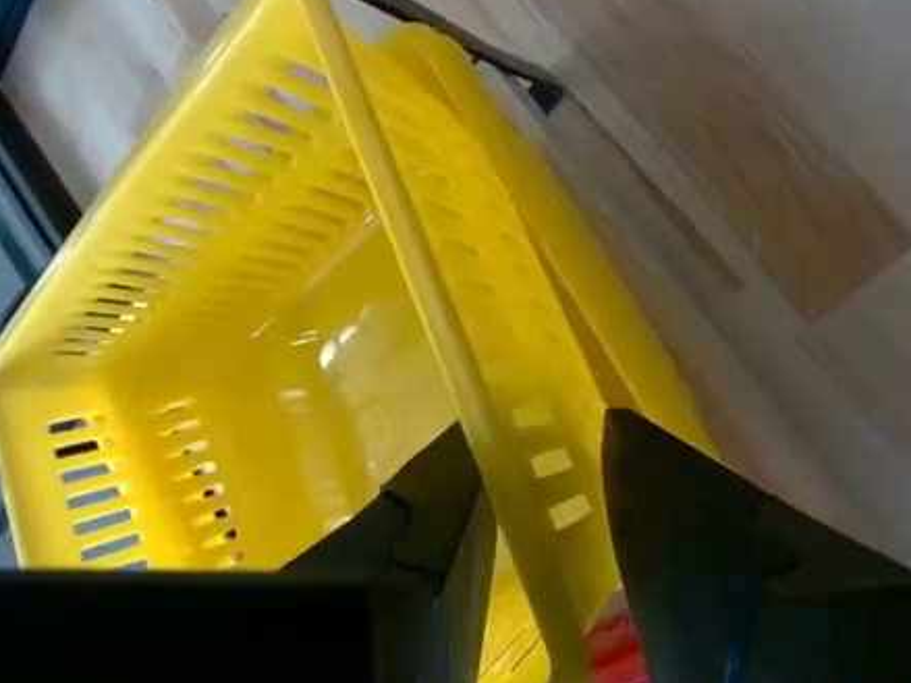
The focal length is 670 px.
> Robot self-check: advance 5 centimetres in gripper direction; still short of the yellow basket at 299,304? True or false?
True.
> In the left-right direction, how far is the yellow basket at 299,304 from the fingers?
8.1 centimetres left.
